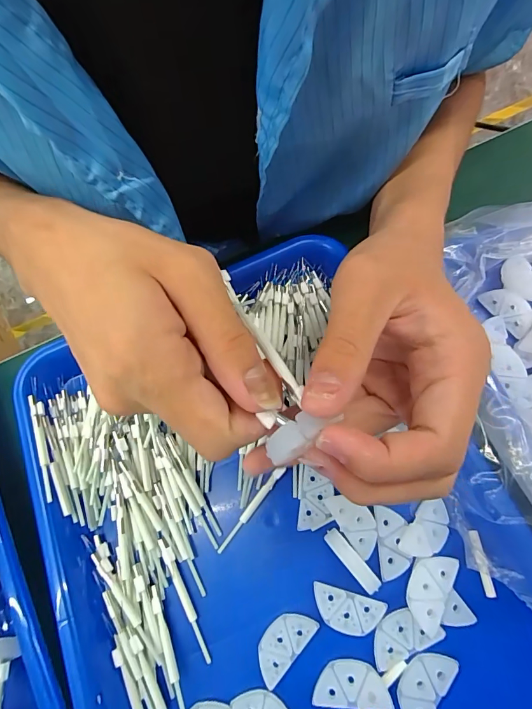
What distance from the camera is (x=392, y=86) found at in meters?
0.192

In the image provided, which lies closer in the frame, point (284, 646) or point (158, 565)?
point (284, 646)

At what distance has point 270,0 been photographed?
0.137 metres

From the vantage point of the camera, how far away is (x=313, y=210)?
26.8 centimetres

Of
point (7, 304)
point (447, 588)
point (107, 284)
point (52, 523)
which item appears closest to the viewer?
point (107, 284)

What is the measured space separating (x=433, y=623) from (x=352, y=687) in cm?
5.3

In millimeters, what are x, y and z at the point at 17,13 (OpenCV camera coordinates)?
(-82, -112, 128)

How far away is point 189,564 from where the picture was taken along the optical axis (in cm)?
23.2

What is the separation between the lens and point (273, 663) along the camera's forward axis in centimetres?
20.9

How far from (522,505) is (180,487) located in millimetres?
191

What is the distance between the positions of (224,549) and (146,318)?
16.5 cm

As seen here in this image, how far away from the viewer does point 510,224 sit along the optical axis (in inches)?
9.78

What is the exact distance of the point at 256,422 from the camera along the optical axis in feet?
0.496

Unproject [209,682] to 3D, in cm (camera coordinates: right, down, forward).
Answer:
(-3.1, 17.9, 21.1)

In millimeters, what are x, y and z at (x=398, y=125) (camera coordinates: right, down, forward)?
(73, -125, 212)

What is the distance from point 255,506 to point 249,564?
0.107ft

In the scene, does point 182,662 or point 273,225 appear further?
point 273,225

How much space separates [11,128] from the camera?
176mm

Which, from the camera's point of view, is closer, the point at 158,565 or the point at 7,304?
the point at 158,565

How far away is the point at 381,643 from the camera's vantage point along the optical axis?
0.681 ft

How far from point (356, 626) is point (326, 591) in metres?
0.022

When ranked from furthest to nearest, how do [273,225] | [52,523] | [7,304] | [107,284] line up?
[7,304] > [273,225] > [52,523] > [107,284]

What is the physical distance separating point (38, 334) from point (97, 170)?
106.6 cm
